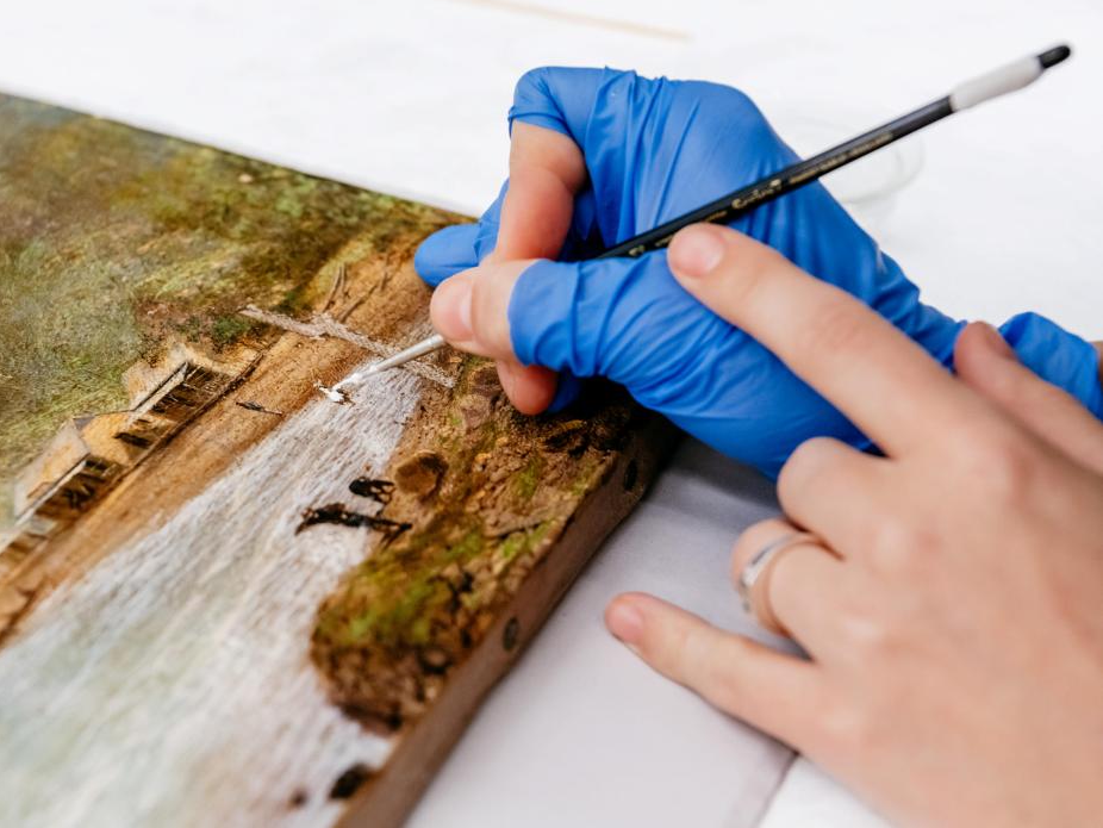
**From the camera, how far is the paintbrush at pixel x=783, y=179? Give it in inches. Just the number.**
13.7

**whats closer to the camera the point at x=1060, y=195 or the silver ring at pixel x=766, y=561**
silver ring at pixel x=766, y=561

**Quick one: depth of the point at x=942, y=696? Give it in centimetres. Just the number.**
30.8

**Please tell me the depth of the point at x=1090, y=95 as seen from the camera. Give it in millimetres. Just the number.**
515

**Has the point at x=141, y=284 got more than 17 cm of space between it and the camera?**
Yes

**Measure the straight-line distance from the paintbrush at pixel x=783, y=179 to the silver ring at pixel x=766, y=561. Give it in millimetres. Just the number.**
81

